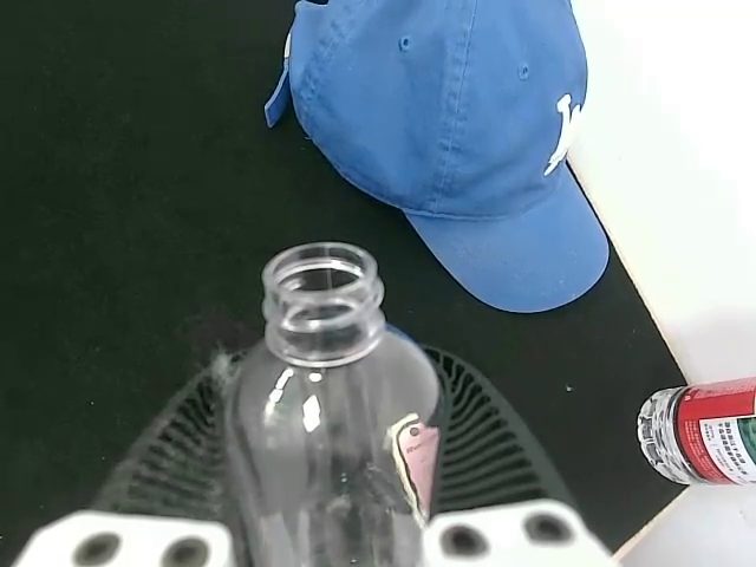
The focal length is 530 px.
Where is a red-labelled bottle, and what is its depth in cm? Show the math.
Position in the image: (696, 430)
Endpoints: (696, 385), (696, 483)
Span in the image = 483 - 385 = 98 px
Physical span ~ 5.8 cm
Distance from the camera = focal length * physical span / span in the image = 530 * 5.8 / 98 = 31.4 cm
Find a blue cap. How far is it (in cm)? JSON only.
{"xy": [461, 130], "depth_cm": 27.8}
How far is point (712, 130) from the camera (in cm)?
33.9
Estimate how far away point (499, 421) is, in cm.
10.1
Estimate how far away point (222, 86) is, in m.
0.315
